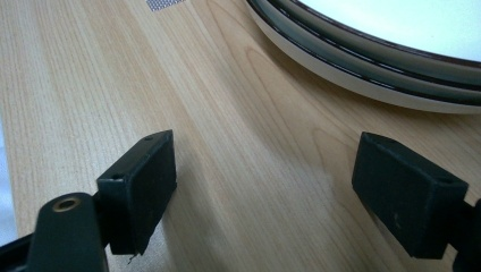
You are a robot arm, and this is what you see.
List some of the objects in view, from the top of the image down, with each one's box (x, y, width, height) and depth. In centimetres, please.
- white plate: [247, 0, 234, 113], 9.4 cm
- white plate: [256, 0, 225, 105], 8.8 cm

